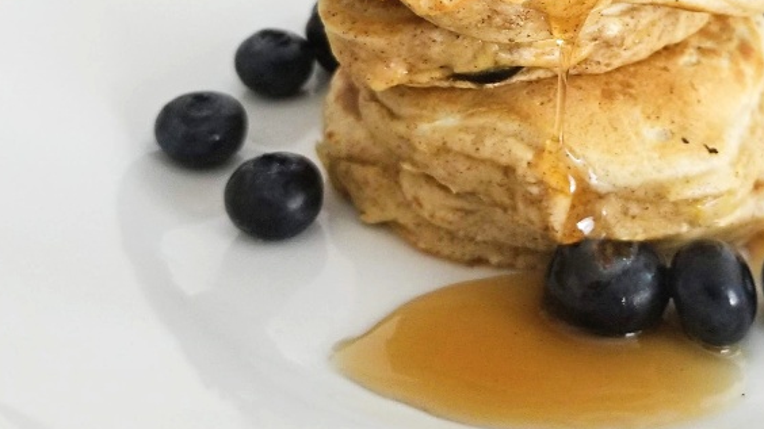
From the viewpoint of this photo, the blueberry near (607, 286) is 0.301 meters away.
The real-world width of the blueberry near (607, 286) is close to 0.016 meters.
